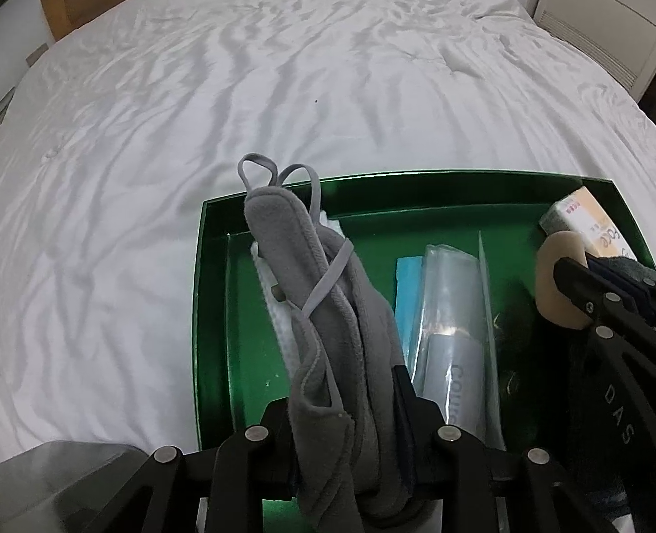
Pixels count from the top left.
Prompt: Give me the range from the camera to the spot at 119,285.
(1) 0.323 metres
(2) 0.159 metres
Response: 2

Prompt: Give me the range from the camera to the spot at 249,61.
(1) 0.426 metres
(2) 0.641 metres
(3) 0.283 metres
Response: 3

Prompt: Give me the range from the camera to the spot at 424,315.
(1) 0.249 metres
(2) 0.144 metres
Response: 2

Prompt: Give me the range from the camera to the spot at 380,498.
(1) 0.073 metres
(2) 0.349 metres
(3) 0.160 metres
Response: 1

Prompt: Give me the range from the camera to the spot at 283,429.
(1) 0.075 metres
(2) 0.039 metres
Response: 1

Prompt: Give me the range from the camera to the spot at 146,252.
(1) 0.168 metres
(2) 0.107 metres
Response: 1

